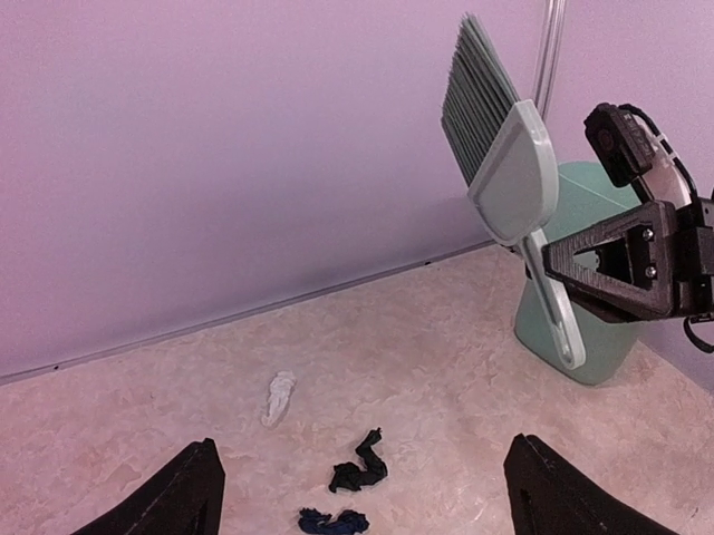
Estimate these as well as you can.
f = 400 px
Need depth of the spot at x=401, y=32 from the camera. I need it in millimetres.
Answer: 490 mm
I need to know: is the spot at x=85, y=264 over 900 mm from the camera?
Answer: Nope
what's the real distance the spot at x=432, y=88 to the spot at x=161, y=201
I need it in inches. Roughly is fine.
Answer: 17 in
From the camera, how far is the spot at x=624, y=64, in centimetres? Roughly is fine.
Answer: 53 cm
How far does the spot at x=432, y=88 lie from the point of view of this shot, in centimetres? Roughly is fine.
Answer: 57 cm
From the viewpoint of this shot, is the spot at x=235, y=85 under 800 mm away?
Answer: Yep
